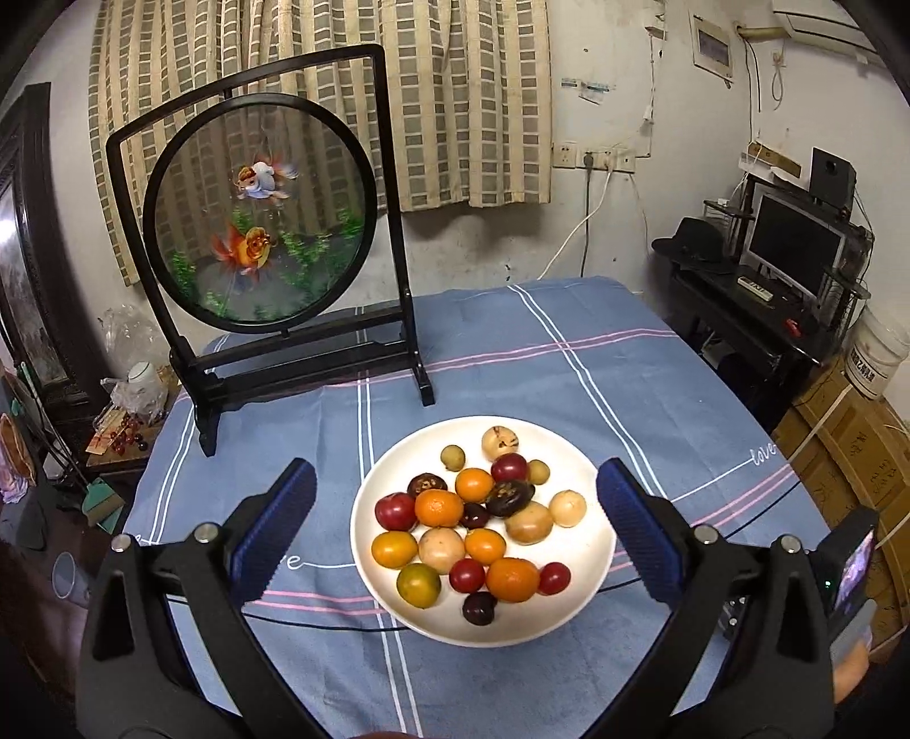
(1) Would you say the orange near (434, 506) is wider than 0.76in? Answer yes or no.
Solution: yes
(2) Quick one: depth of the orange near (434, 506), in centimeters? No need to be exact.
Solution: 29cm
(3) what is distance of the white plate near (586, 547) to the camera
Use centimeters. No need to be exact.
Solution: 29cm
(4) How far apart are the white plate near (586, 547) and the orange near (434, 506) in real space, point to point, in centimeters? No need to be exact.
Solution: 15cm
